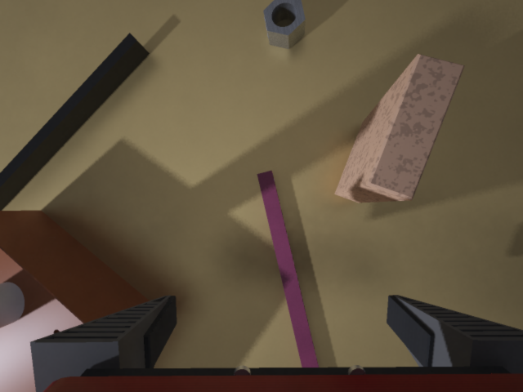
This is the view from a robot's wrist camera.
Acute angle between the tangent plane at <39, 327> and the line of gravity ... 90°
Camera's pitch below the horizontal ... 81°
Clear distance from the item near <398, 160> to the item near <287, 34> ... 7.5 centimetres
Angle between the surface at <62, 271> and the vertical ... 0°
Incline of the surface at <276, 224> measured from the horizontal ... 0°
